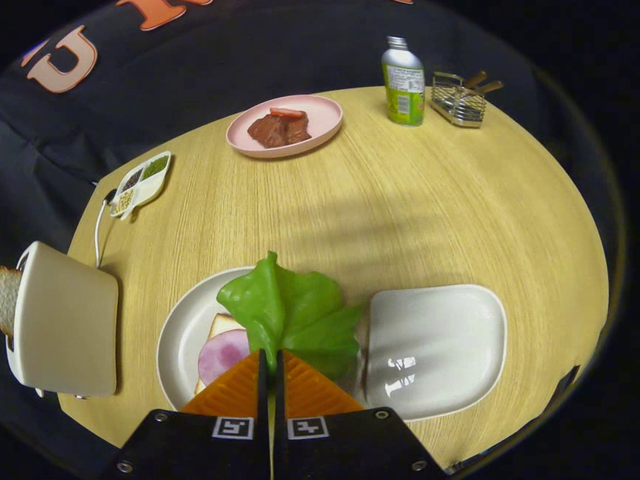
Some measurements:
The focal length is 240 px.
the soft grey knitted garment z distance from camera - Can't see any soft grey knitted garment
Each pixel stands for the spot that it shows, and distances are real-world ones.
line length point (x=76, y=193) to point (x=284, y=378) - 1097 mm
viewer distance to the pink plate - 380 mm
camera range to the round light wooden table located at (x=383, y=203) - 274 mm
small divided dish position in the image - (x=141, y=183)
lens-to-empty white tray distance - 179 mm
